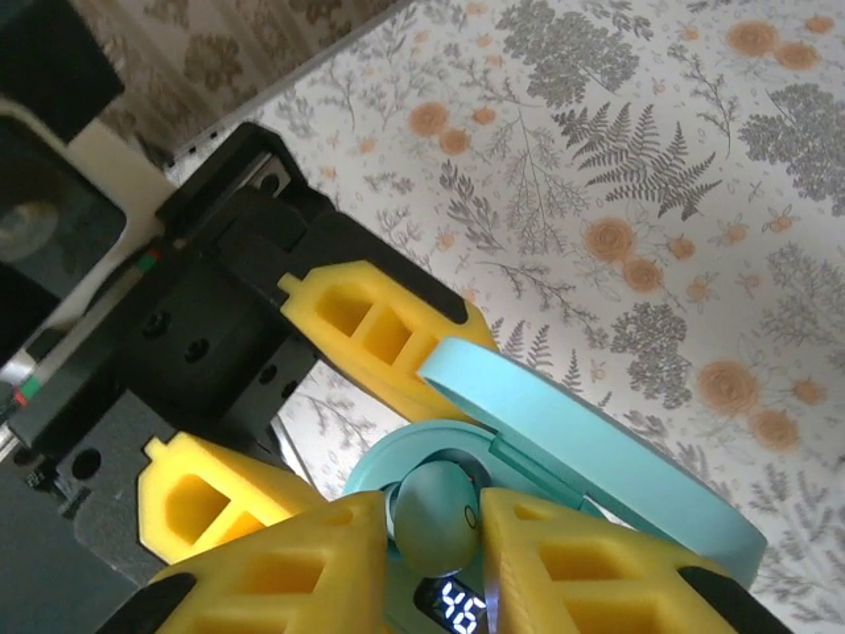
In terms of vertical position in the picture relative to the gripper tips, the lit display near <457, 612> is further down.
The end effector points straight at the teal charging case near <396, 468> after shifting 7 millimeters to the left and 2 millimeters up.
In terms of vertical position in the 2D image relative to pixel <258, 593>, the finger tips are further up.
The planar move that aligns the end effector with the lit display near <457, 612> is 5 millimeters to the right and 18 millimeters down.
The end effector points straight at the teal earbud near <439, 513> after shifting 1 millimeter to the right and 4 millimeters up.
